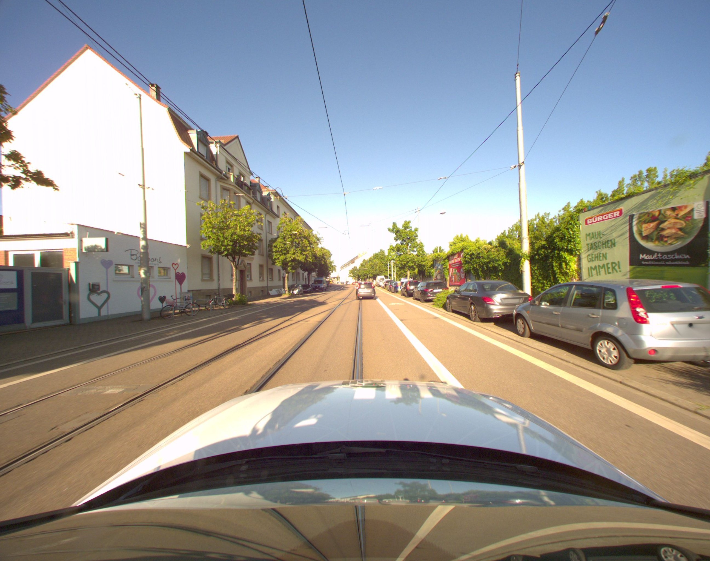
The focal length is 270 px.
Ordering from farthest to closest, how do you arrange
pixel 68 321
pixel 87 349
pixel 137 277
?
pixel 137 277, pixel 68 321, pixel 87 349

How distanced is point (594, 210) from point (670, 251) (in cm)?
258

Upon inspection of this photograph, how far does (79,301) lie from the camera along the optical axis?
1138 cm

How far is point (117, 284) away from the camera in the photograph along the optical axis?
13176 mm

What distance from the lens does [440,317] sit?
10583mm

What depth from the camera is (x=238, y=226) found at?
17358 mm

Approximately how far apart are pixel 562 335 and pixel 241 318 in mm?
12064

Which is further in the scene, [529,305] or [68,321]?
[68,321]

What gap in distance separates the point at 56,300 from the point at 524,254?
19.7 meters

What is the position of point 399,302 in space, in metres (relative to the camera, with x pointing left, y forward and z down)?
(-2.72, 18.35, 1.61)

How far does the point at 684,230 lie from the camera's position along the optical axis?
6332 mm

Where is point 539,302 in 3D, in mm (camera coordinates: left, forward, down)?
(-4280, 6335, 557)

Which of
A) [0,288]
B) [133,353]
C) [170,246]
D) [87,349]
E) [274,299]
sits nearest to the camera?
[133,353]

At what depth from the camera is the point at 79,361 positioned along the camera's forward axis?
5875 mm

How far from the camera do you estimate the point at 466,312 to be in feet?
33.6

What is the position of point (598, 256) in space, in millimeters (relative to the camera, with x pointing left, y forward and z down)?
(-7804, 8696, -734)

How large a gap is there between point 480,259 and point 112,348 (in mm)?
17451

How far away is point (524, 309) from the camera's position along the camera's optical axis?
681 cm

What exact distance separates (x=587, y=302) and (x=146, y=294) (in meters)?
19.1

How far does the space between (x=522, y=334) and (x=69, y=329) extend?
52.6 ft

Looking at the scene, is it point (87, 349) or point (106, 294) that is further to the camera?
point (106, 294)

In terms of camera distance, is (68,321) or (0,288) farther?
(68,321)

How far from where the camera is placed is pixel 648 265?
7.20 metres
